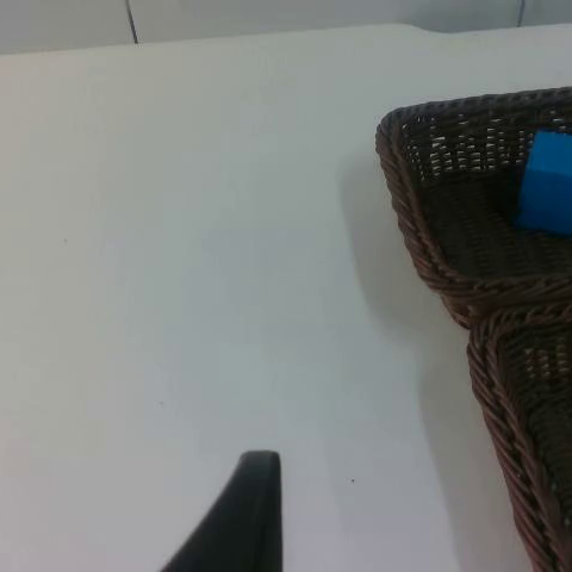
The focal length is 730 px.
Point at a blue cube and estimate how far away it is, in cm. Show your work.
Position in the image: (563, 179)
Edges: (554, 233), (570, 135)
Size in the image = sqrt((570 - 554)**2 + (233 - 135)**2) = 99 px
True size ~ 6.8 cm
Distance from the camera = focal length * true size / size in the image = 730 * 6.8 / 99 = 50.1 cm
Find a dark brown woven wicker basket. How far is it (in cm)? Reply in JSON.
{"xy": [454, 155], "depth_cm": 55.6}
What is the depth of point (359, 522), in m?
0.409
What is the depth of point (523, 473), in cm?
36.0
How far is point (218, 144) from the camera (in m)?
0.634
